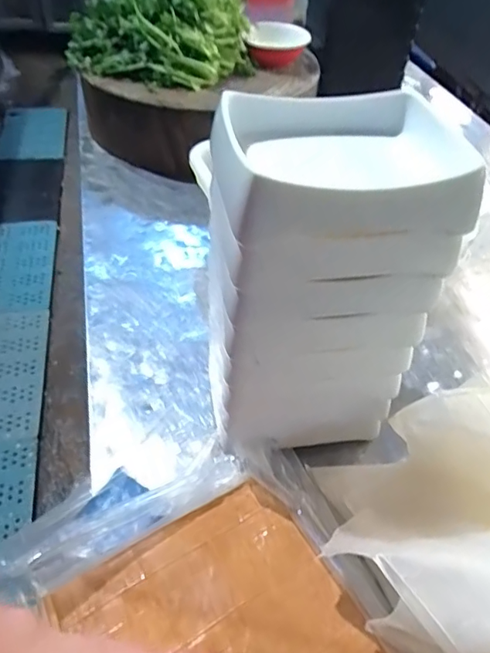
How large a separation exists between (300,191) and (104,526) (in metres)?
0.290

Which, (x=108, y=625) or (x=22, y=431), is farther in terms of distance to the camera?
(x=22, y=431)

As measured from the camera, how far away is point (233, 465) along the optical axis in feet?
1.453

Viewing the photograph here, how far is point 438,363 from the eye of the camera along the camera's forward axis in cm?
57.1

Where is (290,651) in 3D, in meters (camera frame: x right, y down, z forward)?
(0.033, 0.235, 0.364)

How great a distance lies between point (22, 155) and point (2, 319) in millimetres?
1064

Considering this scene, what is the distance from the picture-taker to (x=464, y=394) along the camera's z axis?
0.420 meters

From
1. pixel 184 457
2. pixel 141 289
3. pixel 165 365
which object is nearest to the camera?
pixel 184 457

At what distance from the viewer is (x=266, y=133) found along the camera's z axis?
0.366m

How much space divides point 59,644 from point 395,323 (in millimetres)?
305

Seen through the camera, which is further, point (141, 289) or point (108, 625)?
point (141, 289)

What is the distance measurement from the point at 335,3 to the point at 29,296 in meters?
1.235

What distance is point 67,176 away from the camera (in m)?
2.123

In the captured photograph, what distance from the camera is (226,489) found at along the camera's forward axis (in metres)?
0.441

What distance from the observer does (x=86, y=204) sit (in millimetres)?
736

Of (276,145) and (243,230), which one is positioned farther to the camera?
(276,145)

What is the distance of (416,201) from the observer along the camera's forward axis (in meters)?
0.292

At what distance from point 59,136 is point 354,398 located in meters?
2.354

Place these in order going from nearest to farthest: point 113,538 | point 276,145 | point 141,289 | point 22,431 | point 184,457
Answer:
point 276,145 < point 113,538 < point 184,457 < point 141,289 < point 22,431

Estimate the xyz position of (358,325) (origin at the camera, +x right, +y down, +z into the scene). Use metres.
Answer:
(0.083, -0.001, 0.366)

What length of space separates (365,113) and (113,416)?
1.162 feet

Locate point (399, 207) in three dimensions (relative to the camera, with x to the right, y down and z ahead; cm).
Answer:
(9.0, -6.9, 29.3)

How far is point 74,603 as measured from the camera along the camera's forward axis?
1.232 ft
